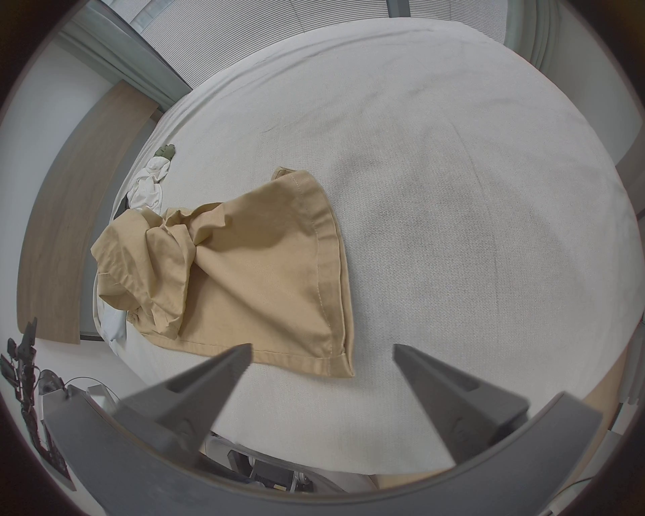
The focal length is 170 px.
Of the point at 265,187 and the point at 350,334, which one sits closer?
the point at 350,334

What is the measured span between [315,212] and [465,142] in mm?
185

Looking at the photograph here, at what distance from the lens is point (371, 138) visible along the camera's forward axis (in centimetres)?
16.8

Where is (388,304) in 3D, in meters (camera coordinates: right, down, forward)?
(0.052, 0.036, 0.129)

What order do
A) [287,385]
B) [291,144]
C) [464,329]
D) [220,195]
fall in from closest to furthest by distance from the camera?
[464,329] < [287,385] < [291,144] < [220,195]

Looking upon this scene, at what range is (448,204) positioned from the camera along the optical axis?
12.8 centimetres

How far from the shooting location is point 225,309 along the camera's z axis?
17.5 centimetres

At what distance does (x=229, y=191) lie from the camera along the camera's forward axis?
222 millimetres

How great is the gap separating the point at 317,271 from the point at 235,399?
0.570ft

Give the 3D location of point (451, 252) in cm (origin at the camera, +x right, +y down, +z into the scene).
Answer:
(10.5, -0.5, 12.1)

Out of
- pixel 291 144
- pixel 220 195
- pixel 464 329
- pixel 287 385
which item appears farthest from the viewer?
pixel 220 195

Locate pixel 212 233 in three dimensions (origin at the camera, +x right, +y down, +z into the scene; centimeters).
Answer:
(-12.6, -2.9, 18.0)

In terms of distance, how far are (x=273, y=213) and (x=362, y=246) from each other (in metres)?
0.089

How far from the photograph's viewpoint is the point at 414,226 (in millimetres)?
134

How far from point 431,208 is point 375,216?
51mm

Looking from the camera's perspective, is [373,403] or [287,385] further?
[287,385]

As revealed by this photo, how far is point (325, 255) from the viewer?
145 millimetres

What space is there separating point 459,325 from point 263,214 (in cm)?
19.7

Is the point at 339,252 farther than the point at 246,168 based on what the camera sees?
No

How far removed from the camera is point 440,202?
5.16 inches

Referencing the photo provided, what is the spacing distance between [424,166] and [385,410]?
22.3 cm

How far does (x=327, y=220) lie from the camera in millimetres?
155

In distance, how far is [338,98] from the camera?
8.01 inches
